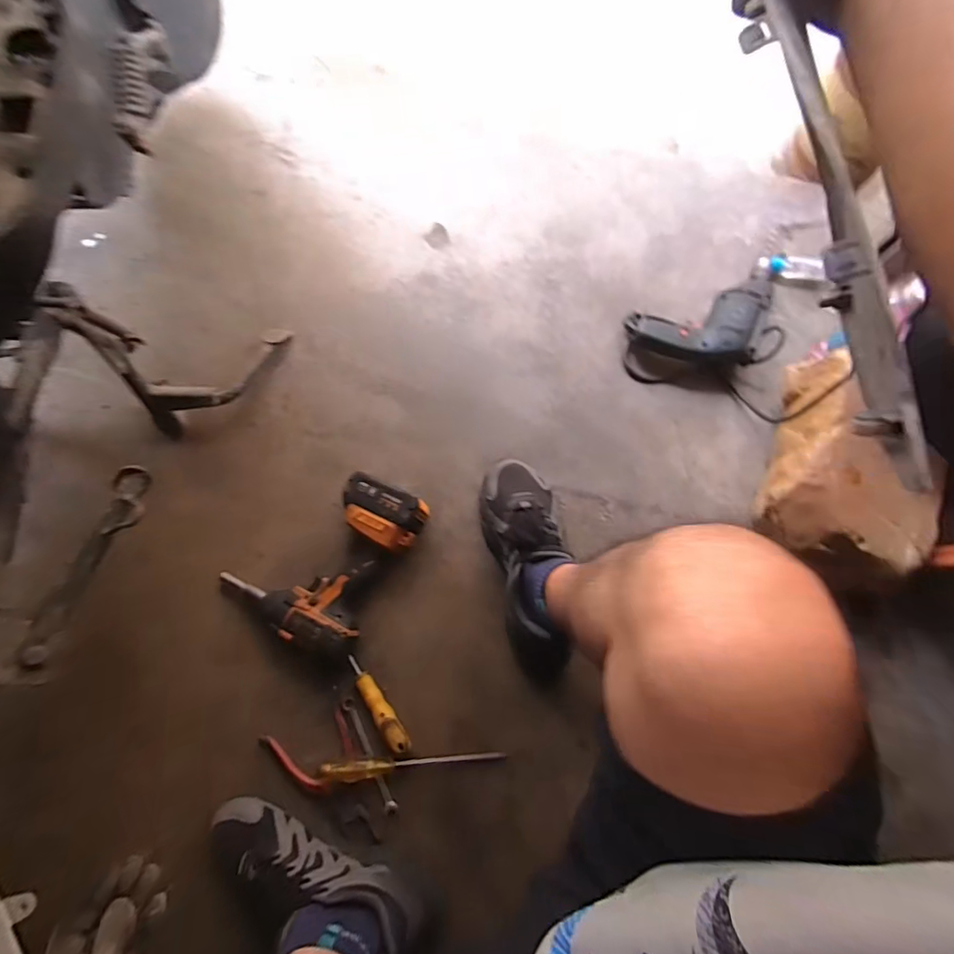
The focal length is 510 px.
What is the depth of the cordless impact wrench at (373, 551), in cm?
69.2
